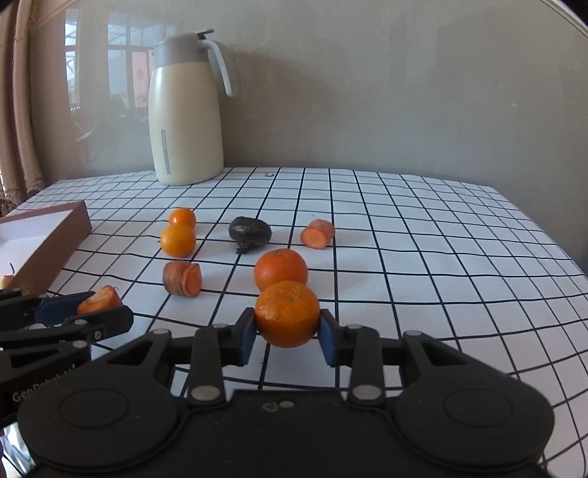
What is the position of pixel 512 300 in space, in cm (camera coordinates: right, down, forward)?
(22.1, 5.0, 19.9)

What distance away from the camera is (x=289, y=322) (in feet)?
0.41

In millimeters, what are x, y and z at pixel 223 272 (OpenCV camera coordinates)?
(-60, 21, 250)

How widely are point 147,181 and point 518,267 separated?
0.63m

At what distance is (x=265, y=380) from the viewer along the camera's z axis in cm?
15.7

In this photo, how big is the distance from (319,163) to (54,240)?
0.47 m

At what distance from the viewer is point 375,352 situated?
0.08m

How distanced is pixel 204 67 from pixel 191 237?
1.023 ft

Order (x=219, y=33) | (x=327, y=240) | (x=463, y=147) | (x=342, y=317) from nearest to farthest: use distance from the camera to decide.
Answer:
(x=342, y=317) < (x=327, y=240) < (x=219, y=33) < (x=463, y=147)

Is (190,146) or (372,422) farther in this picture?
(190,146)

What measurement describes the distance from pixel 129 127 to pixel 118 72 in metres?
0.14

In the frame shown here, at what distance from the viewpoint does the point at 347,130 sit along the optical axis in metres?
0.48

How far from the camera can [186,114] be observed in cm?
38.5

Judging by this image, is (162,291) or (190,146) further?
(190,146)

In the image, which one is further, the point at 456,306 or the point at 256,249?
the point at 256,249

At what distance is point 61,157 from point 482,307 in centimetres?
97.3

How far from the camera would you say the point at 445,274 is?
23.9 centimetres

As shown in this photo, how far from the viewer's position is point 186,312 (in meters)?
0.20

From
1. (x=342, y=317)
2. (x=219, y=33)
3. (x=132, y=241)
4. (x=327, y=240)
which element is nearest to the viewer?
(x=342, y=317)

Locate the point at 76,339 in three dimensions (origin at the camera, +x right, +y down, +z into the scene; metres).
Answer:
(-0.106, 0.045, 0.102)

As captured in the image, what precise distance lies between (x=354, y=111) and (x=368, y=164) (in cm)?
11.0

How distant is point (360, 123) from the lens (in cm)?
47.4

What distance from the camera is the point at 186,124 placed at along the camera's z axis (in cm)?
39.3
